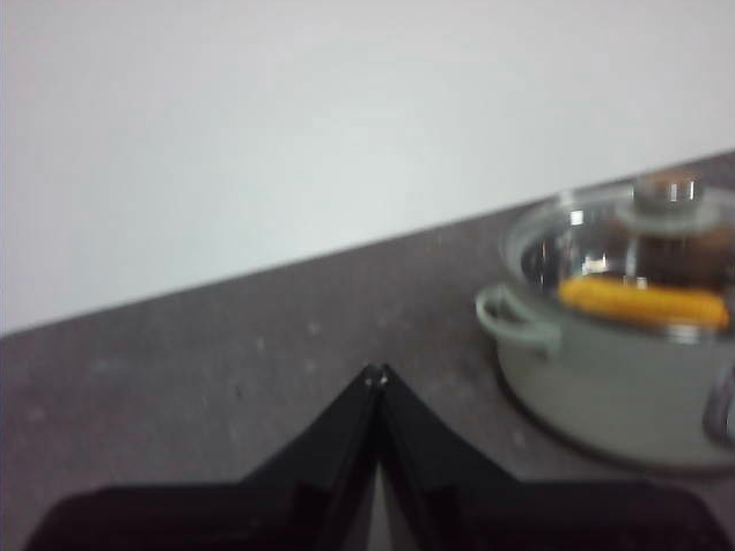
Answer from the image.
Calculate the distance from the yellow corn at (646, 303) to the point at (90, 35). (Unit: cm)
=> 65 centimetres
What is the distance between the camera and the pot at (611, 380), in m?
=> 0.34 metres
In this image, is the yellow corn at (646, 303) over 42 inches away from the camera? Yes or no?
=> no
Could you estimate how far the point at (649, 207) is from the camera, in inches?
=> 15 inches
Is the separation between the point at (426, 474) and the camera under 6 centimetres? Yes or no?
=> no
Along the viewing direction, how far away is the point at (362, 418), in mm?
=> 102 millimetres
